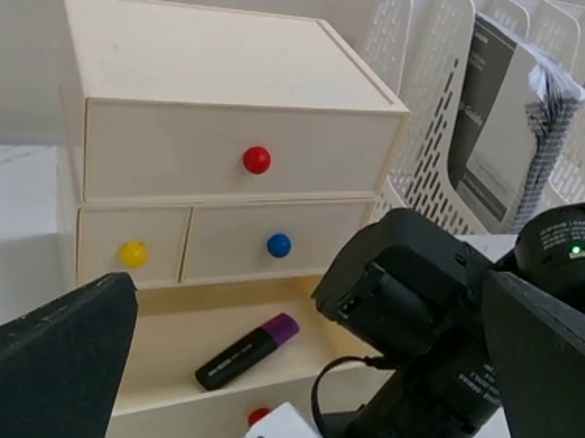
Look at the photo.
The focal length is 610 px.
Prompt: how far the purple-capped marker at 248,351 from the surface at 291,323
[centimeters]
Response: 5.3 centimeters.

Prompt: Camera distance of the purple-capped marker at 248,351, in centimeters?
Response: 52.1 centimeters.

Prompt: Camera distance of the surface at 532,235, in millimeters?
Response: 304 millimeters.

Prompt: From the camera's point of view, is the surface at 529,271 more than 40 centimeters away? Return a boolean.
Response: False

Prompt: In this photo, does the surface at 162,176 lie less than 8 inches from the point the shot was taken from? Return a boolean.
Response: False

